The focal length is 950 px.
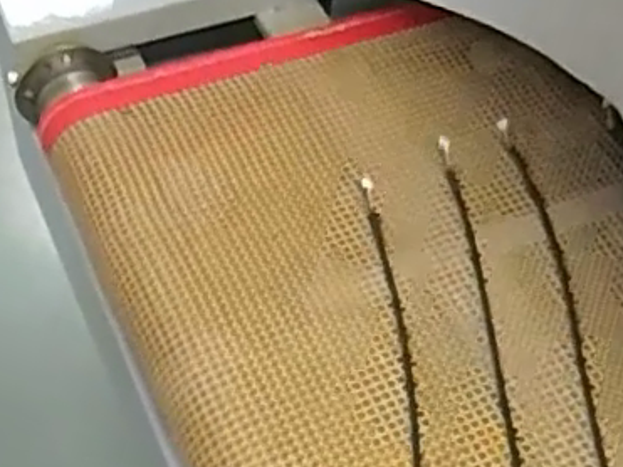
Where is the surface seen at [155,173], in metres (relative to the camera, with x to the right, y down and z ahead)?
(-0.089, -0.034, 0.538)

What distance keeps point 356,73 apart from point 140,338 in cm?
22.2

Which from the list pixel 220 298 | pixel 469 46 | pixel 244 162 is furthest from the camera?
pixel 469 46

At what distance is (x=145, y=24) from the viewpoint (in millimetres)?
600

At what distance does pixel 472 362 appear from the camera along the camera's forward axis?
47.8cm

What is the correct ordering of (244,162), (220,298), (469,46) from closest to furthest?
(220,298), (244,162), (469,46)

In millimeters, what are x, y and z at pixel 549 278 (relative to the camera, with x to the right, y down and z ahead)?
(126, 24, 519)

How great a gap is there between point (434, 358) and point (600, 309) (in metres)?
0.097

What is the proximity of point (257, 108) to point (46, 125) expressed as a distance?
0.415 ft

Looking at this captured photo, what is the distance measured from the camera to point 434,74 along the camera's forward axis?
605 mm

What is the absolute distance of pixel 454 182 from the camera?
0.550m

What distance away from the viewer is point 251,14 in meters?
0.633

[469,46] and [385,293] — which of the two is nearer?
[385,293]

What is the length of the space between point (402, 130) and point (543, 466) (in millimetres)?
216

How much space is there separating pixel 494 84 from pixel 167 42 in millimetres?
209

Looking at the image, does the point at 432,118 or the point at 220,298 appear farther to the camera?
the point at 432,118

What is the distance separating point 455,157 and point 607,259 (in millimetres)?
103

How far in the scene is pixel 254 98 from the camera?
1.875 feet

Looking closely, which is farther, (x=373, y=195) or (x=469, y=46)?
(x=469, y=46)

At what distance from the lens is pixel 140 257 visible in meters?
0.506

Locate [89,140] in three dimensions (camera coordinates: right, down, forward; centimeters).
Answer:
(-12.7, -5.3, 54.1)

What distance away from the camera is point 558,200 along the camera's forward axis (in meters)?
0.548

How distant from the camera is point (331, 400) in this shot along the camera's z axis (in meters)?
0.454
